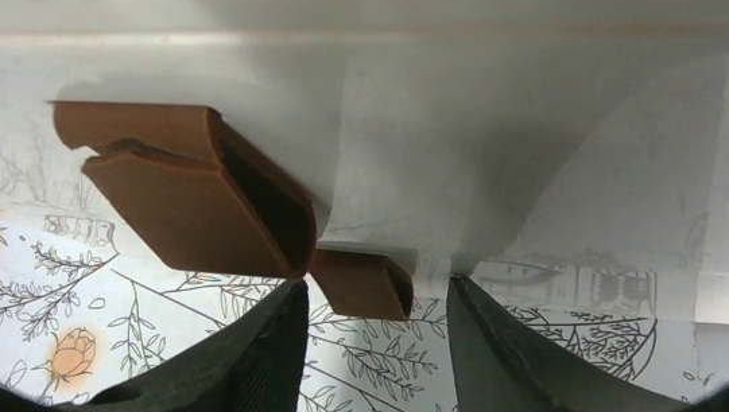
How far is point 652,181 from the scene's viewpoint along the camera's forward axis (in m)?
0.070

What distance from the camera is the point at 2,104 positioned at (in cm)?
7.3

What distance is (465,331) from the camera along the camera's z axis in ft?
0.388

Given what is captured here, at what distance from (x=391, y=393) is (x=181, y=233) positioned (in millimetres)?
121

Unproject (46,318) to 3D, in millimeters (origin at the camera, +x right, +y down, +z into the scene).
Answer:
(-121, 43, 224)

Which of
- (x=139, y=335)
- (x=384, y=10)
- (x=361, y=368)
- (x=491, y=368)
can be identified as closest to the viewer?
(x=384, y=10)

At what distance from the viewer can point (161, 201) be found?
7.4 centimetres

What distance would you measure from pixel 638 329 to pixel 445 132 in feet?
0.434

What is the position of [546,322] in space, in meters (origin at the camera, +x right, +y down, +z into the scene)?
(0.055, 0.036, 0.175)

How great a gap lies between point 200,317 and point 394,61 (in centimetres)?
17.2

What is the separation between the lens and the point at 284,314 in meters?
0.112

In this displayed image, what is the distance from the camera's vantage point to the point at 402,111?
6.3 cm

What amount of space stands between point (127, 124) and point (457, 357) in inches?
3.60

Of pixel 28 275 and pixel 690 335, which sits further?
pixel 28 275

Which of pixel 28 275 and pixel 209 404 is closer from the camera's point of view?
pixel 209 404

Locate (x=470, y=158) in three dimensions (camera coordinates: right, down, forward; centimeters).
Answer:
(1.3, -0.6, 7.1)

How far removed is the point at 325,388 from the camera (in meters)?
0.188

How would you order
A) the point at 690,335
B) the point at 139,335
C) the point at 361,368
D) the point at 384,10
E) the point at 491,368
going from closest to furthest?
the point at 384,10 < the point at 491,368 < the point at 690,335 < the point at 361,368 < the point at 139,335

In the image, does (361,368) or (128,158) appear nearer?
(128,158)

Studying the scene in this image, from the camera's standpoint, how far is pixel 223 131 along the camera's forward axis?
0.069 metres

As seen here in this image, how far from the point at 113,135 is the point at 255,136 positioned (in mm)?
16

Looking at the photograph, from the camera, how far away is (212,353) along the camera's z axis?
0.092 metres

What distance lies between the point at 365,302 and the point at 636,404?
3.58 inches
